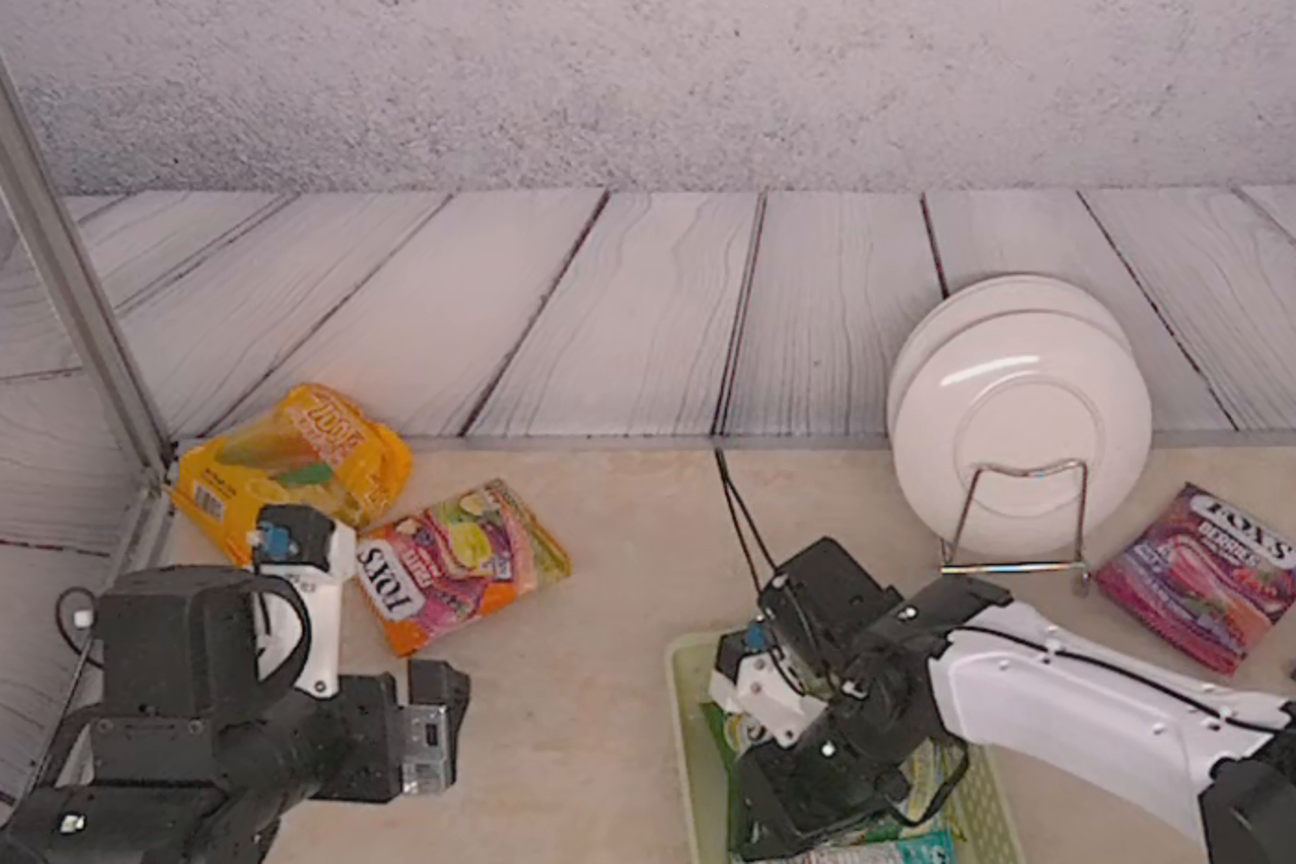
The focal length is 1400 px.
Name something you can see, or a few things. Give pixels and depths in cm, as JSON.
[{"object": "pink yellow Fox's candy bag", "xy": [425, 573], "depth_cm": 112.1}, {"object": "white plate", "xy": [1020, 405], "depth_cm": 104.0}, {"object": "yellow orange candy bag", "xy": [321, 453], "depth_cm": 117.4}, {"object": "pink Fox's berries candy bag", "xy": [1206, 579], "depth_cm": 111.0}]
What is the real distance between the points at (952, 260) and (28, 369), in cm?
73.0
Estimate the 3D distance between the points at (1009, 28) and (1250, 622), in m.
0.485
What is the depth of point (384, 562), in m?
1.133
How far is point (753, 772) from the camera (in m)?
0.844
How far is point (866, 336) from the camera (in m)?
1.182
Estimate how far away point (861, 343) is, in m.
1.187
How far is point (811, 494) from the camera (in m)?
1.212
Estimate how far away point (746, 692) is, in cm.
90.2
